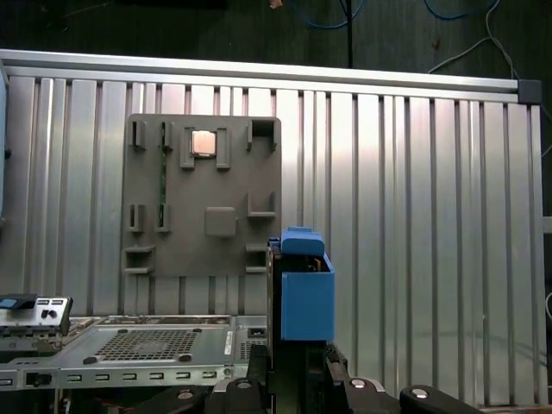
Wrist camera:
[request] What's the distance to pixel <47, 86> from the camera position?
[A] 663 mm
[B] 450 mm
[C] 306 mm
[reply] [B]
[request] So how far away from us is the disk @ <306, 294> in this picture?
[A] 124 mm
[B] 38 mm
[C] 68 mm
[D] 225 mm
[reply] [A]
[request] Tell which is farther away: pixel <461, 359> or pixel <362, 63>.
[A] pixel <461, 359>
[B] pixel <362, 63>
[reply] [B]
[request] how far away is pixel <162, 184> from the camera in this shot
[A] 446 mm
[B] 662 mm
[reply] [A]
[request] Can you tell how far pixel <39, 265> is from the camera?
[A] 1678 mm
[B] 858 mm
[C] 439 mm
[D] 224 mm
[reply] [C]
